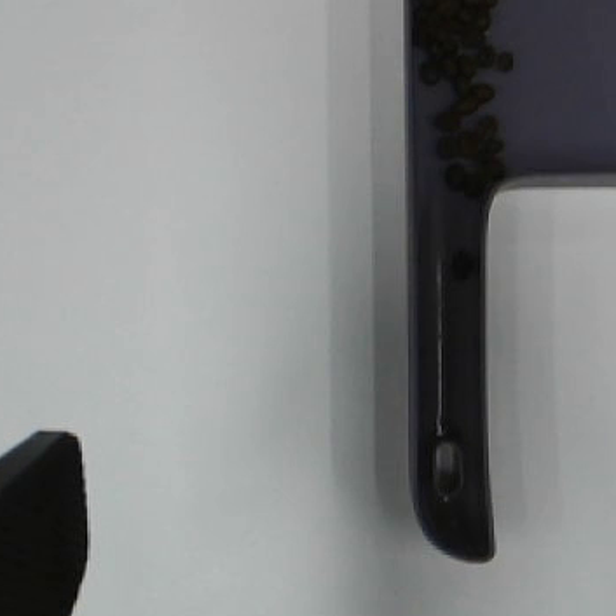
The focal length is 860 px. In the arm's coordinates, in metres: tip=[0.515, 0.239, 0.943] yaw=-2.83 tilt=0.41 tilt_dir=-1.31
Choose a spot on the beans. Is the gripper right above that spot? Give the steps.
Beans: pixel (456, 44)
Where the gripper would land: (337, 368)
Error right in the image ≈ 0.050 m
Error up in the image ≈ 0.143 m
Image right, in the arm's axes = (cos(yaw), sin(yaw)) = (cos(-2.83), sin(-2.83)) = (-0.952, -0.307)
Image up, in the arm's axes = (-sin(yaw), cos(yaw)) = (0.307, -0.952)
Move = error right × image right + error up × image up = 0.050 × (-0.952, -0.307) + 0.143 × (0.307, -0.952) = (-0.004, -0.151) m
New position = tip + move = (0.515, 0.239) + (-0.004, -0.151) = (0.511, 0.088) m
Length of the move = √((-0.004)² + (-0.151)²) = 0.151 m
Lined up (within 0.02 m)? 0.151 ≥ 0.02, so no
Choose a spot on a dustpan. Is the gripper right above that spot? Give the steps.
Dustpan: pixel (562, 44)
Where the gripper would land: (337, 368)
Error right in the image ≈ 0.097 m
Error up in the image ≈ 0.145 m
Image right, in the arm's axes = (cos(yaw), sin(yaw)) = (cos(-2.83), sin(-2.83)) = (-0.952, -0.307)
Image up, in the arm's axes = (-sin(yaw), cos(yaw)) = (0.307, -0.952)
Move = error right × image right + error up × image up = 0.097 × (-0.952, -0.307) + 0.145 × (0.307, -0.952) = (-0.048, -0.168) m
New position = tip + move = (0.515, 0.239) + (-0.048, -0.168) = (0.467, 0.071) m
Length of the move = √((-0.048)² + (-0.168)²) = 0.175 m
Lined up (within 0.02 m)? 0.175 ≥ 0.02, so no
